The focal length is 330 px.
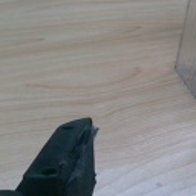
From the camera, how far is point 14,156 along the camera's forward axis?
233 millimetres

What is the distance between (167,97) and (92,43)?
0.302 ft

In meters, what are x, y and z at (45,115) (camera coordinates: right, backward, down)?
(-0.039, -0.259, 0.014)

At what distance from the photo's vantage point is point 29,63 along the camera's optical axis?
0.981 ft

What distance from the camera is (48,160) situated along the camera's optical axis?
0.260 feet

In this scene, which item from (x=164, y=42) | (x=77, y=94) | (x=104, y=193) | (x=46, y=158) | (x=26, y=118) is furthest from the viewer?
(x=164, y=42)

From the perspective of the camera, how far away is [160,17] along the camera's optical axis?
1.188ft

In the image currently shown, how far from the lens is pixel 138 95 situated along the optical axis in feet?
0.915

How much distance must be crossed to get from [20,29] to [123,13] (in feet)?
0.354

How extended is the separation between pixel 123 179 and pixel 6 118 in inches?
3.88

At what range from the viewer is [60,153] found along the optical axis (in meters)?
0.082

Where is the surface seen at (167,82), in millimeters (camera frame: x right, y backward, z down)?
(62, -292, -14)

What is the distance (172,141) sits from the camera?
0.247 metres

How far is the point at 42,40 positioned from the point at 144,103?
0.117 metres

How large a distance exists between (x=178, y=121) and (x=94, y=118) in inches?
2.64

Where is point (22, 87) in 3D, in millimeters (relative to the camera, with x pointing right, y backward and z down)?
(-60, -278, -7)

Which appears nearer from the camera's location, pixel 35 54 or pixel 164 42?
pixel 35 54

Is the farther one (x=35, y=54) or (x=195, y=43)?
(x=35, y=54)

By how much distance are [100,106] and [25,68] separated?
75 millimetres

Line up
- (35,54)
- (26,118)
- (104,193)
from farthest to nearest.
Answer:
(35,54) > (26,118) > (104,193)

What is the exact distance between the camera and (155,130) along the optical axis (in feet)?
0.832

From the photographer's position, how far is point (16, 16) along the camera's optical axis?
0.345 metres

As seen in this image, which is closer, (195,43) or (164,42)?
(195,43)
